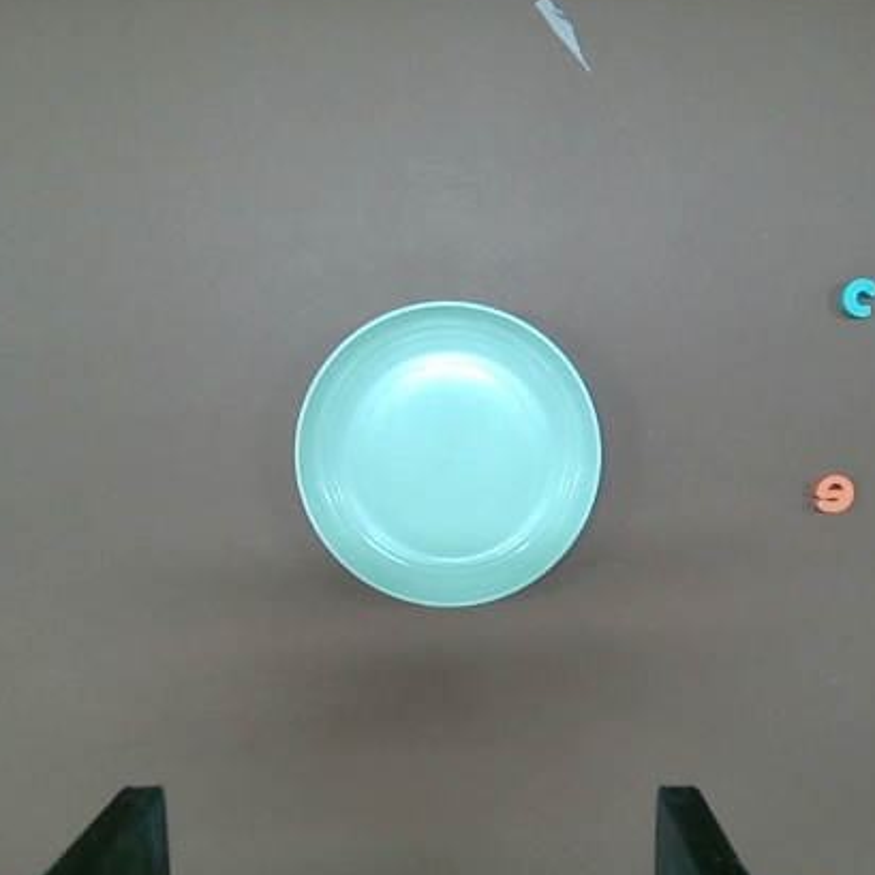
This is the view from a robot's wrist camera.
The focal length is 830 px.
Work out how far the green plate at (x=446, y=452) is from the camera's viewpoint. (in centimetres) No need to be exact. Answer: 55 cm
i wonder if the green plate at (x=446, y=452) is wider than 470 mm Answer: nope
